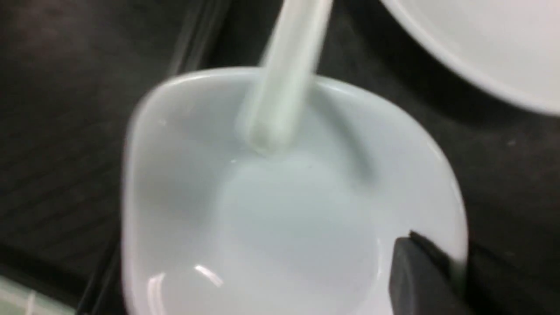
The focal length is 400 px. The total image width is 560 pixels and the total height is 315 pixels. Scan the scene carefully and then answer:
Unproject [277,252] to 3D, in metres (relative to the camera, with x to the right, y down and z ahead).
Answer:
(-0.004, 0.033, 0.148)

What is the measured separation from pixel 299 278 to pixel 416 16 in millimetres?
98

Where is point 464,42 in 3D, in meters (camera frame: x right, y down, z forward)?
(0.056, -0.039, 0.127)

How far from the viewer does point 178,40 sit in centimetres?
16.1

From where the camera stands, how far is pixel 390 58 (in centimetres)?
15.4

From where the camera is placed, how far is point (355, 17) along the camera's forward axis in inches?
6.03

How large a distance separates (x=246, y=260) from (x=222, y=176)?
1.30 inches

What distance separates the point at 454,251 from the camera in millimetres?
100

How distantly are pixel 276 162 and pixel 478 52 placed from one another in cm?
7.5

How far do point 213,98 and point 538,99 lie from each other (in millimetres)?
98

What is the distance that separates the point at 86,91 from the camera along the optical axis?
171mm

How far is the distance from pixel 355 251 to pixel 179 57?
103mm

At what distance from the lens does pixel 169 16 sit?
0.16 meters

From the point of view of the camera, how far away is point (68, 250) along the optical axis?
18.5cm

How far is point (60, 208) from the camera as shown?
0.18m

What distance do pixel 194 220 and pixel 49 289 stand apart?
0.332 ft

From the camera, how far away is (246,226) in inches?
5.83

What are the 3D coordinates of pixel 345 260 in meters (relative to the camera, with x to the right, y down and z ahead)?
(0.021, 0.035, 0.145)

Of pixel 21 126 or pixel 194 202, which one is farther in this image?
pixel 21 126

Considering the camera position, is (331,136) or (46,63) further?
(46,63)
